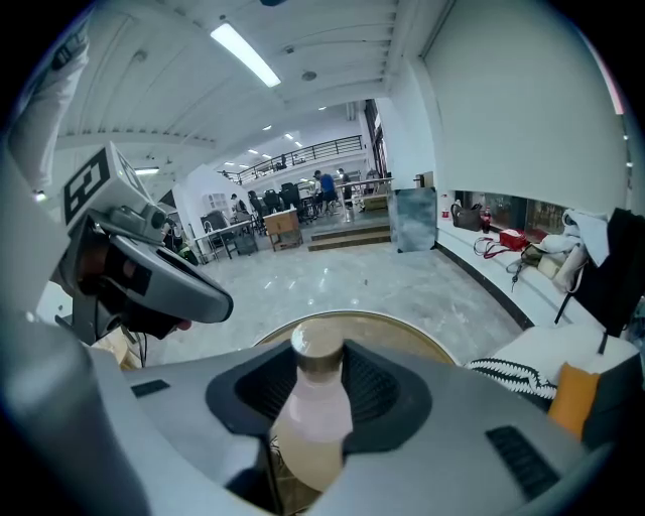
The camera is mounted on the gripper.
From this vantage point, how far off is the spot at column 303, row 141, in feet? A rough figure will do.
13 feet
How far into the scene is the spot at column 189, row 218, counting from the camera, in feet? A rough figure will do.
11 feet
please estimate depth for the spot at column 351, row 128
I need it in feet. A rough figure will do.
12 feet
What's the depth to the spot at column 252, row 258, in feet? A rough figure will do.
10 feet
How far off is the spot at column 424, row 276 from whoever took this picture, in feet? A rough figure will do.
4 feet
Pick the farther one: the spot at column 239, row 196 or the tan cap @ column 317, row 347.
The spot at column 239, row 196
